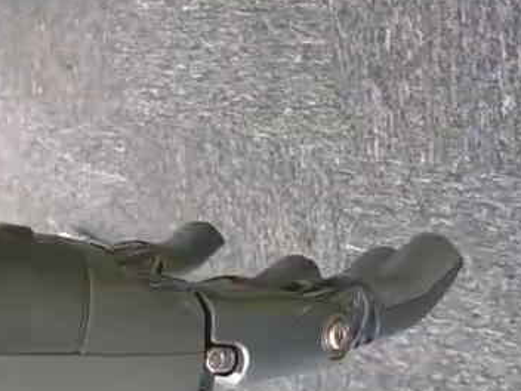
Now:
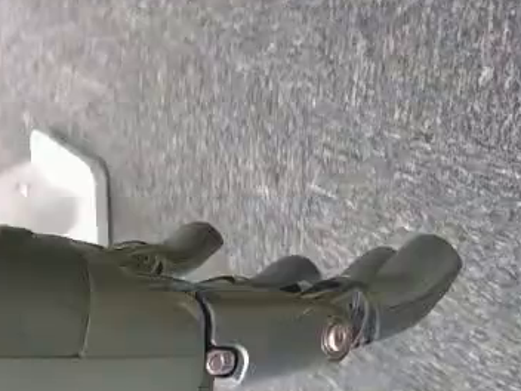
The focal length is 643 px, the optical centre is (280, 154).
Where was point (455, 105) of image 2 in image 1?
[481, 140]
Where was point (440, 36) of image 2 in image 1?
[455, 73]
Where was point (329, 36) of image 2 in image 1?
[342, 92]
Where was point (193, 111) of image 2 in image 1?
[216, 189]
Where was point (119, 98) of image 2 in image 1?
[140, 187]
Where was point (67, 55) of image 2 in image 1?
[85, 153]
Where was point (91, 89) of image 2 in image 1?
[111, 183]
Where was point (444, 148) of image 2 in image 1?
[477, 185]
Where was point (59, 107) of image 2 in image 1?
[82, 205]
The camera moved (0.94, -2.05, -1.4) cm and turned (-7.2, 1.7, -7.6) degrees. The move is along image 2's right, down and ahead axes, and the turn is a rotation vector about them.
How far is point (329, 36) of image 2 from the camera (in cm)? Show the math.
Same point in image 1: (342, 92)
Lens distortion: small
With the camera's turn undone = (342, 92) rotated by (7.2, -1.7, 7.6) degrees = (337, 17)
Parallax in y = 17 - 36 = -19 px
Pixels from centre = 17 - 154 = -137 px
Depth = (focal length × move down - pixels from centre × move ahead) / parallax = (643 × (-2.05) - (-137) × (-1.4)) / (-19) = (-1318.15 - 191.8) / (-19) = -1509.95 / (-19) = 79.5 cm
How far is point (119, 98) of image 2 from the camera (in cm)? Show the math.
Same point in image 1: (140, 187)
Lens distortion: small
With the camera's turn undone = (140, 187) rotated by (7.2, -1.7, 7.6) degrees = (122, 86)
Parallax in y = 86 - 98 = -12 px
Pixels from centre = 86 - 154 = -68 px
Depth = (focal length × move down - pixels from centre × move ahead) / parallax = (643 × (-2.05) - (-68) × (-1.4)) / (-12) = (-1318.15 - 95.2) / (-12) = -1413.35 / (-12) = 117.8 cm
